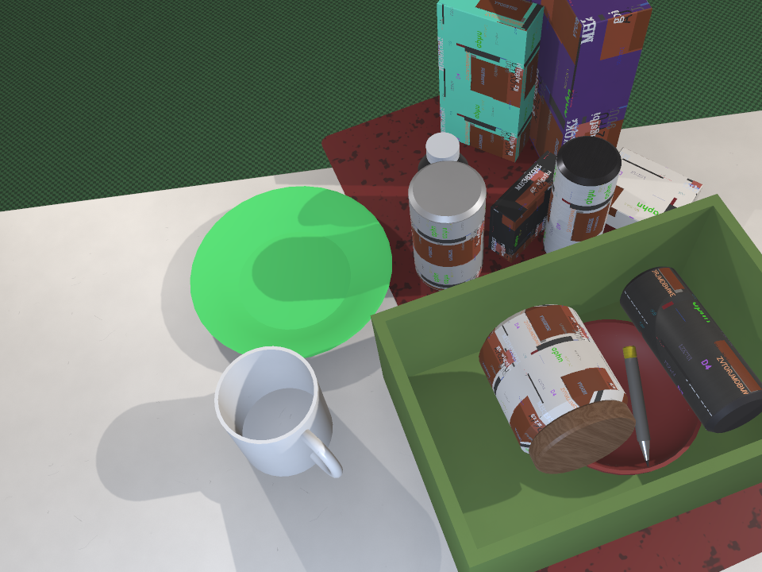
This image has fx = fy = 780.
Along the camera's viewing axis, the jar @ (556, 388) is 55.5 cm out.
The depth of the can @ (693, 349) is 60.0 cm.
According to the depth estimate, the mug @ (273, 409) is 70.2 cm from the camera.
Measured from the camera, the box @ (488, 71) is 73.4 cm away.
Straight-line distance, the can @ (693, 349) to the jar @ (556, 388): 12.5 cm.
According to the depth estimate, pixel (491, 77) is 73.8 cm from the camera.
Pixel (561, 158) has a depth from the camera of 65.3 cm.
